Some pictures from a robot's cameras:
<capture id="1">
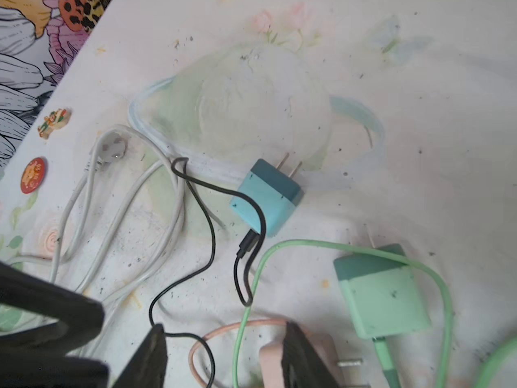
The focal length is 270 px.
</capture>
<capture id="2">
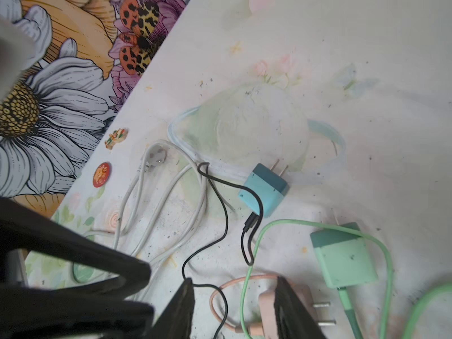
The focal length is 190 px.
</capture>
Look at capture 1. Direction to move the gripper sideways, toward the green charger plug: right.
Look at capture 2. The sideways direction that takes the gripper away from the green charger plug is left.
